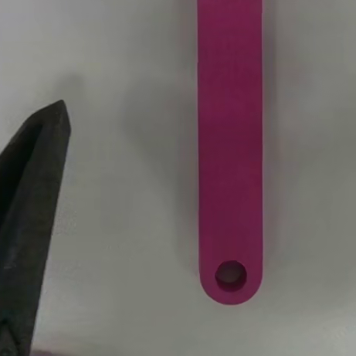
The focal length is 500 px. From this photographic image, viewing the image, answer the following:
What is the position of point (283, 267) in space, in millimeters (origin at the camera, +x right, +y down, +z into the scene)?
(32, 27, 152)

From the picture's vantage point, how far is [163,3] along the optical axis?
0.478ft

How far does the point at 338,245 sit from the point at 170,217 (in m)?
0.05

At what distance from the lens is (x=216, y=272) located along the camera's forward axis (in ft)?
0.47

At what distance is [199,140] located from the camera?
0.14 meters

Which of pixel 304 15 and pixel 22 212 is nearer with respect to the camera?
pixel 22 212

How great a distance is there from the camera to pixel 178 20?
0.15 m

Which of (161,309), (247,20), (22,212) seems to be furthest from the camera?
(161,309)

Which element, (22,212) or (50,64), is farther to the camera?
(50,64)

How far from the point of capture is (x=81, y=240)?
0.15 m

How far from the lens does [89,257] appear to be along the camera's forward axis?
0.507 ft

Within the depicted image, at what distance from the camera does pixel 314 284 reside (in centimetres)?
15.2

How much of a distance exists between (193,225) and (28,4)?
0.273 feet

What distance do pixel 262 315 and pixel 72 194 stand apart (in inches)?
2.70

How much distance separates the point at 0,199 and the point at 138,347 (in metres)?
0.08

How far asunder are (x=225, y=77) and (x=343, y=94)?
3.8cm

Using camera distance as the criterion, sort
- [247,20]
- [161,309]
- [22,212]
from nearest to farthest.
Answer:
1. [22,212]
2. [247,20]
3. [161,309]

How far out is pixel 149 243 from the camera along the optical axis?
153 mm

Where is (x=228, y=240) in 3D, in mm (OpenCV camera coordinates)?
(14, 17, 141)

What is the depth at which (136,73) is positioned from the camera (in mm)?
148

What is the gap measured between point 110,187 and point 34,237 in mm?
57

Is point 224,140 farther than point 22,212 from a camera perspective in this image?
Yes

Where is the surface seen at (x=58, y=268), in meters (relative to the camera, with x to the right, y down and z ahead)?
(-0.036, 0.027, 0.155)
